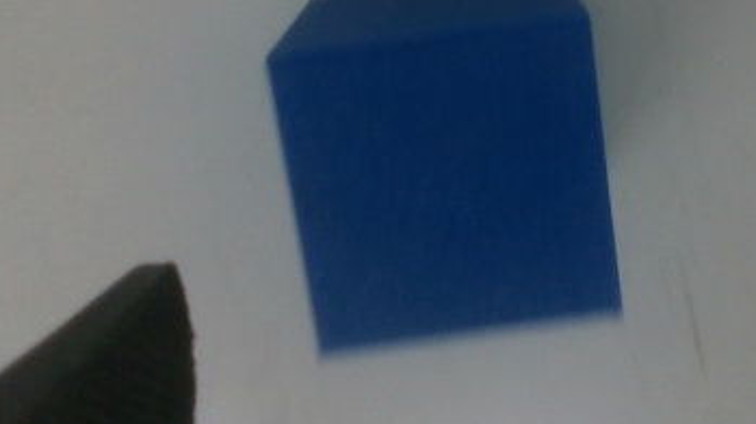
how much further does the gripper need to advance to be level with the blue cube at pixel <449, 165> 3.0 centimeters
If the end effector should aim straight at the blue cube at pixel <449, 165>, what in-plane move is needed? left by 0.7 centimeters, then up by 0.8 centimeters
